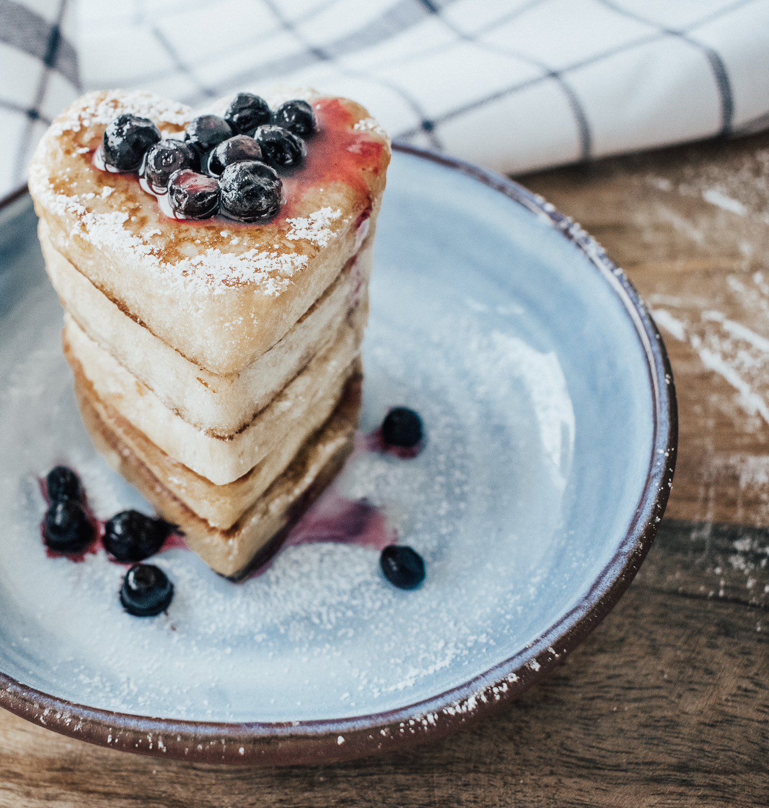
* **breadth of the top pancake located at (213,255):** 3 inches.
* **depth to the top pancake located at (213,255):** 9 inches.
